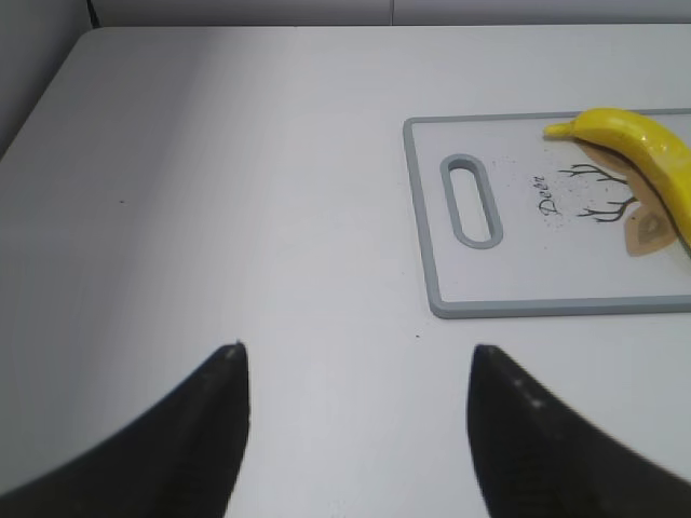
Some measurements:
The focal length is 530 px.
- depth to the surface at (306, 441): 33.6 centimetres.
- depth of the board at (432, 260): 41.9 centimetres.
- the surface at (355, 413) depth estimate: 34.7 centimetres.
- depth to the surface at (327, 22): 68.5 centimetres.
- the surface at (9, 321) range from camera: 39.6 centimetres.
- viewer distance to the surface at (118, 145): 52.2 centimetres.
- camera depth of the surface at (34, 72): 58.2 centimetres.
- the surface at (139, 486) distance from lens: 7.8 centimetres.
